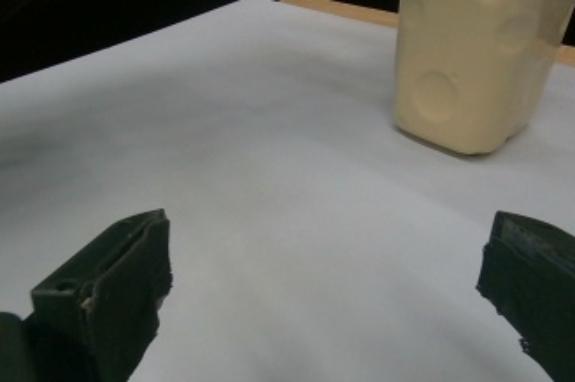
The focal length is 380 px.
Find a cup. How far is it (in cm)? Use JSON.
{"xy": [477, 46], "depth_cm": 20.7}
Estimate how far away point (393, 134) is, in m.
0.291
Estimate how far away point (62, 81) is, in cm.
43.7
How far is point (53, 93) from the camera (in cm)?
41.6
